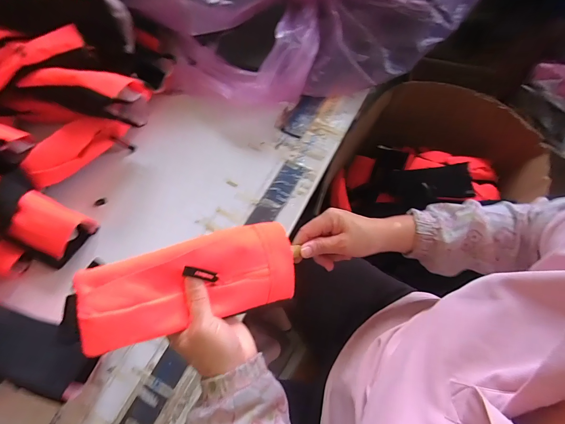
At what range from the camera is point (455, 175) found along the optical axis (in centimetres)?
88.2

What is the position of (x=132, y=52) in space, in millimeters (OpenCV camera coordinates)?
(-268, -284, 561)

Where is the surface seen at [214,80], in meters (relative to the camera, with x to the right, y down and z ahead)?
(-0.124, -0.237, 0.567)

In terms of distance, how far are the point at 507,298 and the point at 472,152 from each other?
0.90m

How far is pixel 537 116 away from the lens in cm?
103.5

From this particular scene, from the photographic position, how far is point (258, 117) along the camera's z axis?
1.884 ft

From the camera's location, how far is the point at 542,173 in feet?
2.76

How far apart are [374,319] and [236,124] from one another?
1.312 ft

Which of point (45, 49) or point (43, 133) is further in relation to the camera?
point (43, 133)

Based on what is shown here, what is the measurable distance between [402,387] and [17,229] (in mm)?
521

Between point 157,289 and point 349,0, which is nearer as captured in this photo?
point 157,289

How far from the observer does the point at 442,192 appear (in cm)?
87.6

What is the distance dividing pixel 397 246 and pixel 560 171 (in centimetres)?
98.4

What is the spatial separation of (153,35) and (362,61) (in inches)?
15.65

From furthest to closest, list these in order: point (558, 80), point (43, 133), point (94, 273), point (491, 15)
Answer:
1. point (491, 15)
2. point (558, 80)
3. point (43, 133)
4. point (94, 273)

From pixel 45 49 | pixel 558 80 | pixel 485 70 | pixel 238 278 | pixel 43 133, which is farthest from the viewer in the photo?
pixel 485 70

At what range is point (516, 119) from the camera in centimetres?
91.6

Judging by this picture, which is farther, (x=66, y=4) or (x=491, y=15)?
(x=491, y=15)

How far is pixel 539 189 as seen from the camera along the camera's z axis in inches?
33.77

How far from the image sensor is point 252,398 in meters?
0.29

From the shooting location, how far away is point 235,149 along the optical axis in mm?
578

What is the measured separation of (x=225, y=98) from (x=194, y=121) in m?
0.07

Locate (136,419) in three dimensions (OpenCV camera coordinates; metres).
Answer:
(-0.189, 0.269, 0.407)
